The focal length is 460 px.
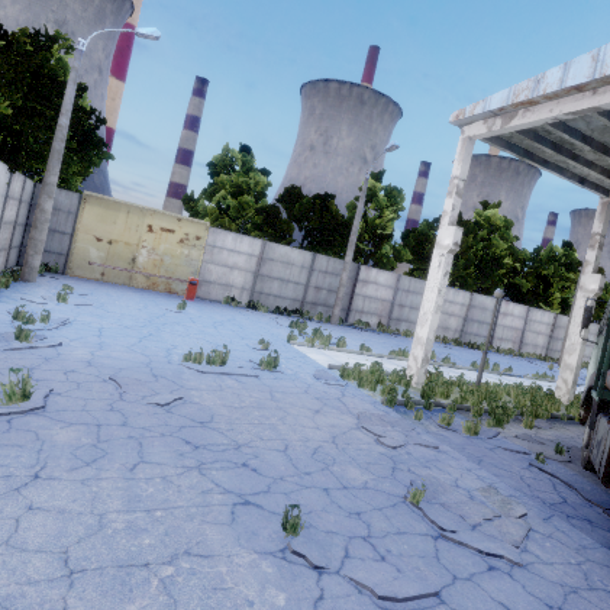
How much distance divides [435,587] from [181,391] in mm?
5559

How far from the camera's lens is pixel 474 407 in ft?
38.0

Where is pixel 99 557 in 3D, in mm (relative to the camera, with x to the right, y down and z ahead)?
(-1640, 2022, 4001)

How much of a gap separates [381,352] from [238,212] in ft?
57.9

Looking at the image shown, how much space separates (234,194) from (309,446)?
27.7 metres

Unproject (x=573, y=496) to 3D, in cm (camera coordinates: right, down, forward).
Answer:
(441, 313, 746)

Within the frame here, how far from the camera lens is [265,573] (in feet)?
13.7

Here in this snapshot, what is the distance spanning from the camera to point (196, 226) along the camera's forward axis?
23.7m

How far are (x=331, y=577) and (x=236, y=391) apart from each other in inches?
211

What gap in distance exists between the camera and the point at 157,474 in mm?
5512

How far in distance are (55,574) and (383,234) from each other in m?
29.1

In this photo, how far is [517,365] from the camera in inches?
1034

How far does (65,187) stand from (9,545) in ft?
99.4

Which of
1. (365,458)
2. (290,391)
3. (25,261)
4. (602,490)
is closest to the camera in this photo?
(365,458)

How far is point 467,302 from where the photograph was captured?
31037 millimetres

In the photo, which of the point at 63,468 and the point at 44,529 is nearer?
the point at 44,529

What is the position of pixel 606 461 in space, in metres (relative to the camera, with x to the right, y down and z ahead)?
(4.16, 2.15, 6.20)

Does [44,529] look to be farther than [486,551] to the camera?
No

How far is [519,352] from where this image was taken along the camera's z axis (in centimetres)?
3363

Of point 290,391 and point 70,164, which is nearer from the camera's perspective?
point 290,391

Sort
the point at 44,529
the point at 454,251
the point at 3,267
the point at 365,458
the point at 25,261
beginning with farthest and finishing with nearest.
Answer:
1. the point at 3,267
2. the point at 25,261
3. the point at 454,251
4. the point at 365,458
5. the point at 44,529

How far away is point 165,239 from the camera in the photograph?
23.3 m

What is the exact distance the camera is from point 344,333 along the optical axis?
23036 mm
